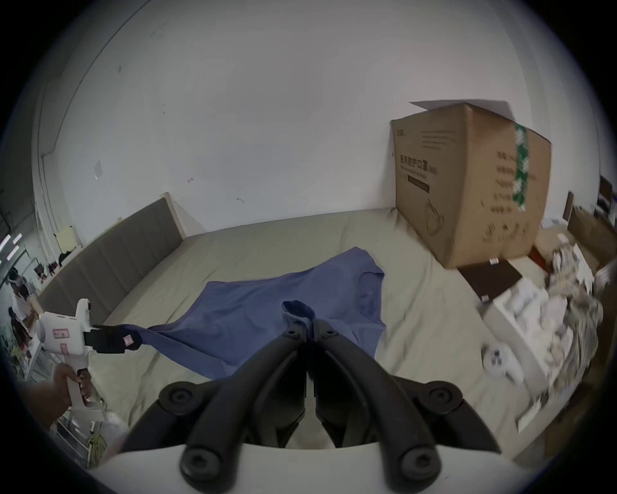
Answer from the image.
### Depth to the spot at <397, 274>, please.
approximately 51.2 cm

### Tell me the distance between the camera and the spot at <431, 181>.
approximately 52.0 cm

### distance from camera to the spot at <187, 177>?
approximately 100.1 cm

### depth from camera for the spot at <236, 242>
approximately 91.8 cm

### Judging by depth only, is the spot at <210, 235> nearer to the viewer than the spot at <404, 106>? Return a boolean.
false

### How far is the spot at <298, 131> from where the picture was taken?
approximately 83.4 cm

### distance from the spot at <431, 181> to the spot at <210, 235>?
approximately 124.9 cm

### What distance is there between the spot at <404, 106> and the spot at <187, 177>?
approximately 138.8 cm

